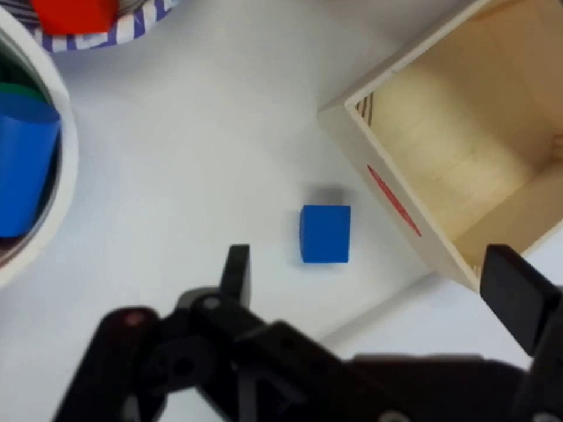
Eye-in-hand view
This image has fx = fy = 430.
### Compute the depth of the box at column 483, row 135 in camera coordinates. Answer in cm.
roughly 29.0 centimetres

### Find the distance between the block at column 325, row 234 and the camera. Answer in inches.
roughly 10.5 inches

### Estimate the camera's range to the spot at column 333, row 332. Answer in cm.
roughly 29.5 centimetres

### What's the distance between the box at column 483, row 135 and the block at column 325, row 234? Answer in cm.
roughly 12.9 centimetres

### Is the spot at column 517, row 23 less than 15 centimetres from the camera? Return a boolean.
false

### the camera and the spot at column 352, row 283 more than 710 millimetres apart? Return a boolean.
false

